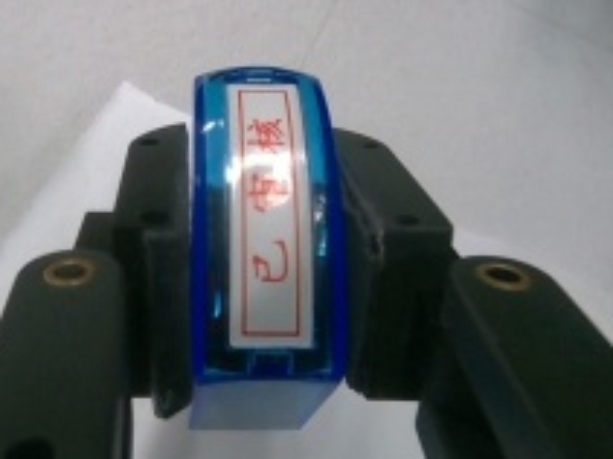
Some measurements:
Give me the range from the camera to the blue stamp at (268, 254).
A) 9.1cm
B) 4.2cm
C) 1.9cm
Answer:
A
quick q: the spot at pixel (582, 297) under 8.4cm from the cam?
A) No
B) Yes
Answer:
A
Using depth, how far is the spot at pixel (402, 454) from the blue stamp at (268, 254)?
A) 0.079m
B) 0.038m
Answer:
A
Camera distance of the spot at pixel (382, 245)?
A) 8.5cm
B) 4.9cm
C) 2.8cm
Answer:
A
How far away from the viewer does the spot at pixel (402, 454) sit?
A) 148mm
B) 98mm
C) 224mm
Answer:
A
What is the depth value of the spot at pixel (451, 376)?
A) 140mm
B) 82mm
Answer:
B
